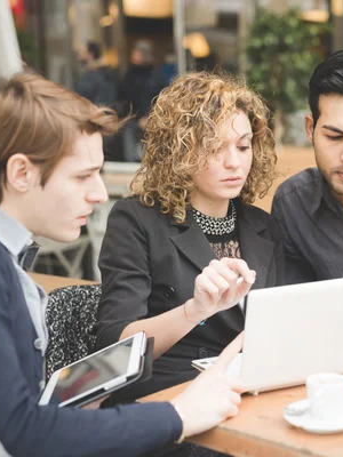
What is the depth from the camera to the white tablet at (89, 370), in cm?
162.2
